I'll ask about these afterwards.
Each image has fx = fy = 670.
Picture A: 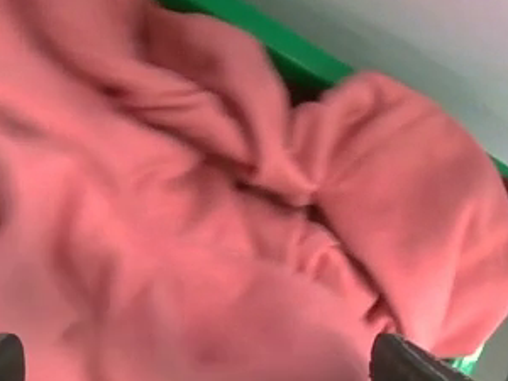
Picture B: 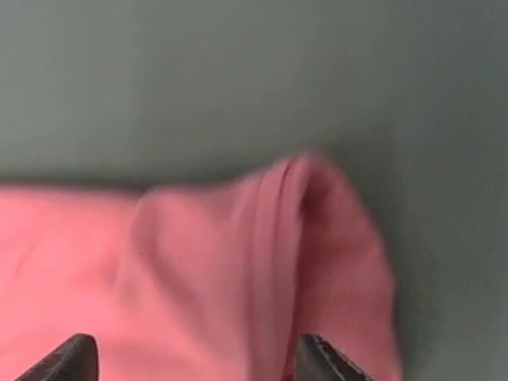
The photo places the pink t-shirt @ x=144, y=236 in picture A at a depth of 20.2cm.
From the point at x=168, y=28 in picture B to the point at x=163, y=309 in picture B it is 7.8cm.
